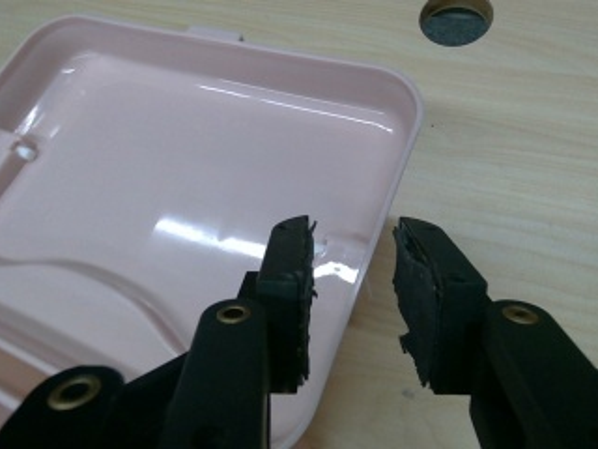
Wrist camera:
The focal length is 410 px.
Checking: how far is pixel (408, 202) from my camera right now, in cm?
Roughly 25.2 centimeters from the viewpoint.
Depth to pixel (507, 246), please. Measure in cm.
22.9 centimeters.
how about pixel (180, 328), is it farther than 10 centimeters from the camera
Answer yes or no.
Yes
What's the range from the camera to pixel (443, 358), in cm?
About 7.6 centimeters from the camera.
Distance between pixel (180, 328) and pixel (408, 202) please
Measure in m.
I'd say 0.153 meters.
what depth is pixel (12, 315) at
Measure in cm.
The depth is 18.6 centimeters.
